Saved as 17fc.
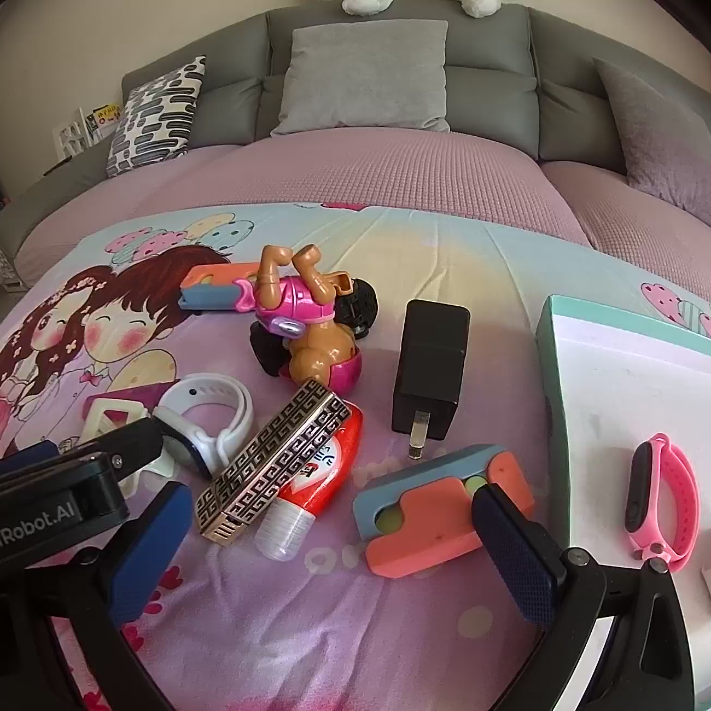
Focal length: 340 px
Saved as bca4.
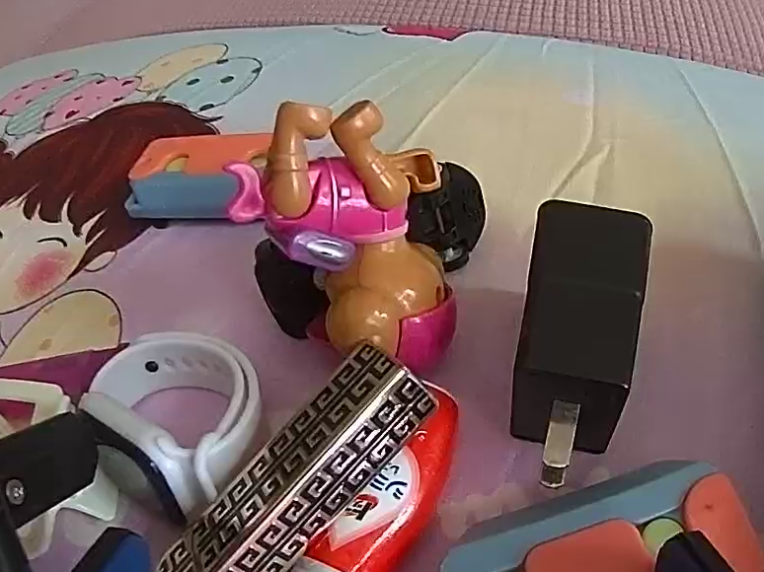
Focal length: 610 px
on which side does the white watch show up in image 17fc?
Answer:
Left.
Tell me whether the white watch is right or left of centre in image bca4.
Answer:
Left.
